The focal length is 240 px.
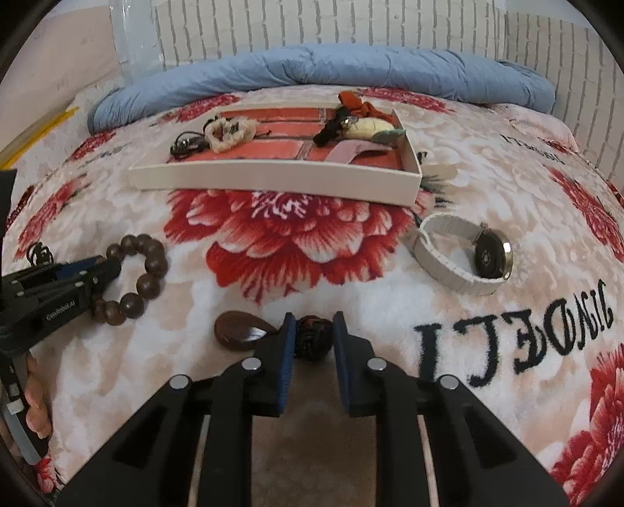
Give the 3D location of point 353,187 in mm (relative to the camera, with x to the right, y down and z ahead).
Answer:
(35, -59, 199)

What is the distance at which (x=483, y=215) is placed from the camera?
0.639 feet

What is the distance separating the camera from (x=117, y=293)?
0.494 ft

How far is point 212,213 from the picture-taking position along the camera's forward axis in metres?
0.207

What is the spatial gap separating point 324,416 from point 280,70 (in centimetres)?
82.2

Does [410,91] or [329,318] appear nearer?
[329,318]

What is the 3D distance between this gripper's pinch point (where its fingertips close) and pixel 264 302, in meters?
0.036

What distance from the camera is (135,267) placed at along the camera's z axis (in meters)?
0.168

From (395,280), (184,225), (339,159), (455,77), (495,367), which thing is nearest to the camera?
(495,367)

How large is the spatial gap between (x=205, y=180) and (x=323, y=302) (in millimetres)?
173

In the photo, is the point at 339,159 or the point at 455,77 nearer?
the point at 339,159

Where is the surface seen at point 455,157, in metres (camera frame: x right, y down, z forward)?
(0.197, -0.135, 0.270)

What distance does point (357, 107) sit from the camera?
0.300 meters

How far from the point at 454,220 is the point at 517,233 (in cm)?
9.4

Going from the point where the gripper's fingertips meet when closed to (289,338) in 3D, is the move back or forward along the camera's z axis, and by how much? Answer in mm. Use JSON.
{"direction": "back", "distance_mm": 35}

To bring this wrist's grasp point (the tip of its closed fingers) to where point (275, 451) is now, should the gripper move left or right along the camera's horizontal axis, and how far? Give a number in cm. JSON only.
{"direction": "left", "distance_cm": 1.9}

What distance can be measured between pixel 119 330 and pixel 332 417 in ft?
0.511

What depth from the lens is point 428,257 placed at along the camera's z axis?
150mm

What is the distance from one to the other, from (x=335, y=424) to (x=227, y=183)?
21.7cm

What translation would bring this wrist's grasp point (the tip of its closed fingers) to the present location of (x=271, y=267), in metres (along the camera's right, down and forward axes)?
(-0.029, -0.029, 0.034)

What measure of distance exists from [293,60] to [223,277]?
74.2cm

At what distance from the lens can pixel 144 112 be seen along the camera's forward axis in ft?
2.033

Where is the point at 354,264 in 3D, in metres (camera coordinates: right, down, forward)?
(0.029, 0.006, 0.165)

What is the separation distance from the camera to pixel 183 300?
0.146 m

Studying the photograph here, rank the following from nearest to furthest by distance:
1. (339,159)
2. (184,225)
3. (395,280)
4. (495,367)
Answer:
(495,367) → (395,280) → (184,225) → (339,159)

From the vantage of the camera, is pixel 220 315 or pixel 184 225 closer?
pixel 220 315

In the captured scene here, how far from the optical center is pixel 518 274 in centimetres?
14.6
